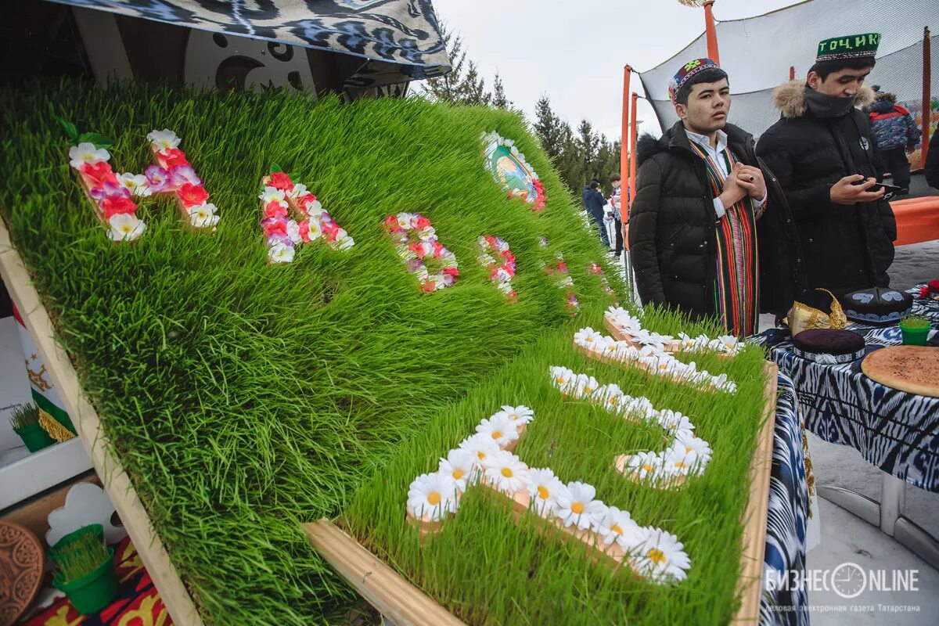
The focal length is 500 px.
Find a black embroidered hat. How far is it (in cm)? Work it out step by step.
Position in the image: (828, 345)
Edge pixels: (793, 343), (863, 347)
Span in pixels = √((863 − 793)² + (347 − 343)²) = 70 px
Physical span ≈ 17.5 cm
Distance from the camera = focal length × physical span / span in pixels = 500 × 17.5 / 70 = 125.0 cm
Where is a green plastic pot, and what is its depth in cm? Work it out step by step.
Position in the image: (91, 587)
Edge pixels: (69, 599), (116, 573)
Span in pixels = √((116 − 69)² + (599 − 573)²) = 54 px
Physical span ≈ 8.7 cm
Distance from the camera = focal length × physical span / span in pixels = 500 × 8.7 / 54 = 80.6 cm
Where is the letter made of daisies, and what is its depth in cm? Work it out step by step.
Position in the image: (541, 498)
Edge pixels: (442, 459), (690, 563)
Span in pixels = √((690 − 442)² + (563 − 459)²) = 269 px
Physical span ≈ 37.9 cm
Distance from the camera = focal length × physical span / span in pixels = 500 × 37.9 / 269 = 70.4 cm
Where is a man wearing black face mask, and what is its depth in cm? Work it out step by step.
Position in the image: (834, 168)
Edge pixels: (821, 42), (845, 292)
Span in pixels = √((845 − 821)² + (292 − 42)²) = 251 px
Physical span ≈ 86.4 cm
Distance from the camera = focal length × physical span / span in pixels = 500 × 86.4 / 251 = 172.1 cm
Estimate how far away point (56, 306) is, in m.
0.679
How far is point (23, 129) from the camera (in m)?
0.705
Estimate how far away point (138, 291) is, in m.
0.721
